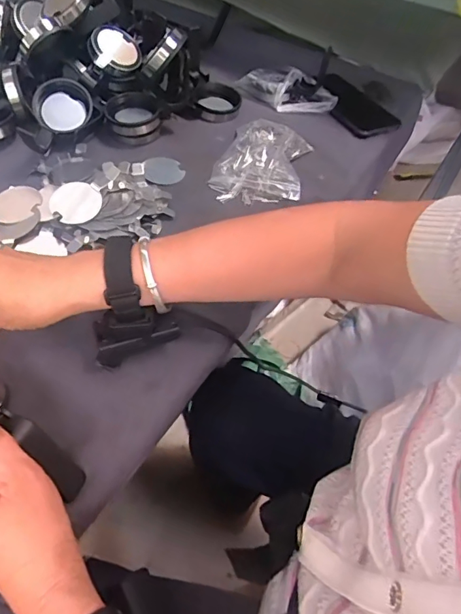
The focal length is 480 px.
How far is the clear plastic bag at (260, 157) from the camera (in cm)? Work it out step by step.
Edges: (207, 182), (300, 182)
Real size ~ 11.6 cm
Size in the image = 300 - 207 = 93 px
Depth = focal length * real size / size in the image = 480 * 11.6 / 93 = 59.9 cm
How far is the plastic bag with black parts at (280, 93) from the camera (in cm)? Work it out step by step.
Edges: (239, 90), (330, 93)
Real size ~ 13.7 cm
Size in the image = sqrt((330 - 239)**2 + (93 - 90)**2) = 91 px
Depth = focal length * real size / size in the image = 480 * 13.7 / 91 = 72.3 cm
